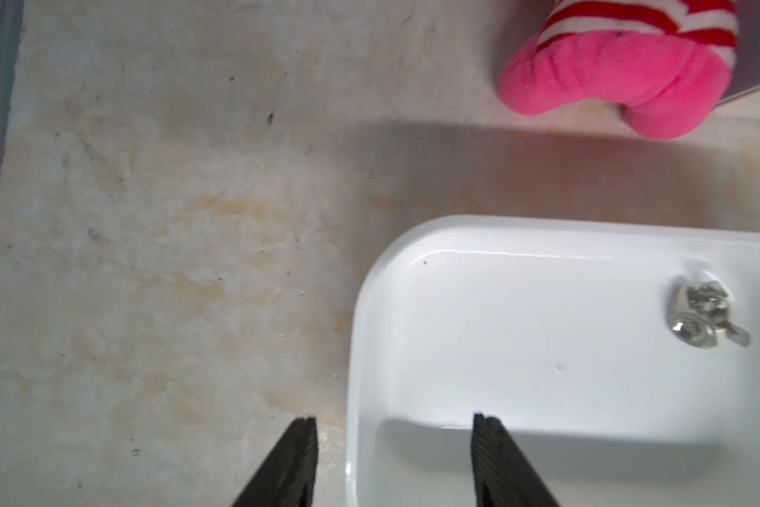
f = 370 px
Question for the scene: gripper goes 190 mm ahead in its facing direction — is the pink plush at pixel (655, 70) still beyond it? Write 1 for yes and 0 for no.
0
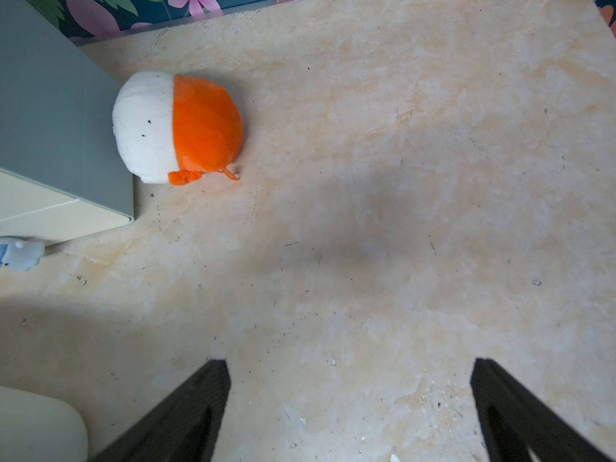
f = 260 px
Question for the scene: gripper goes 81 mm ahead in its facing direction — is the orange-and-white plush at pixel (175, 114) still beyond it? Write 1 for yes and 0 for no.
1
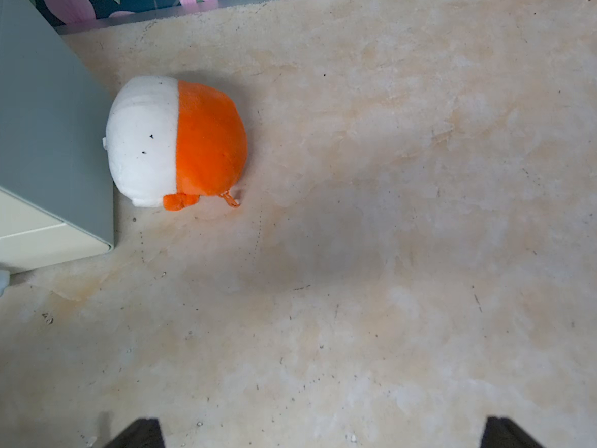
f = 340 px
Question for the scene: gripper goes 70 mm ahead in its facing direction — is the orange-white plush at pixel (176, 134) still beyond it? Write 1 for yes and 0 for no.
1
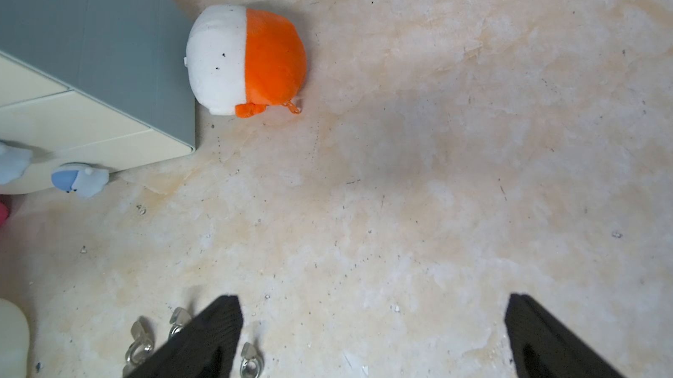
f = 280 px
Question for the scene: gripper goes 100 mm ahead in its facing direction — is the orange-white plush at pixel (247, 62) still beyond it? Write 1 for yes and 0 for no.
1
